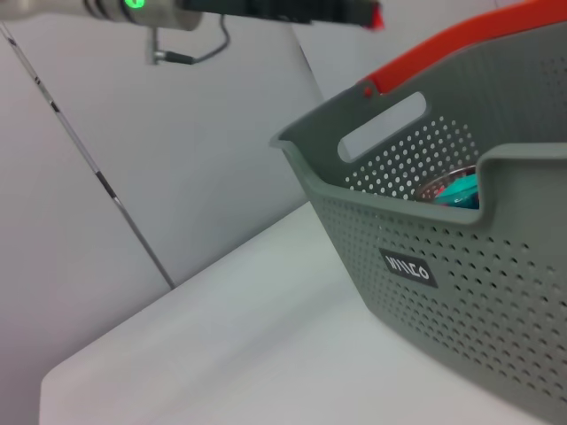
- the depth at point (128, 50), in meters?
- Approximately 0.786 m
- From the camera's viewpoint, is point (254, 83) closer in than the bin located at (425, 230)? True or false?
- False
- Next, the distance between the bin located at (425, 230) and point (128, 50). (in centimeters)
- Approximately 62.4 cm
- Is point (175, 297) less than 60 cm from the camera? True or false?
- False
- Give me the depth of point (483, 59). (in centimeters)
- Approximately 52.4 cm
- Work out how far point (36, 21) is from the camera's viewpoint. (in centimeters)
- Approximately 73.4 cm
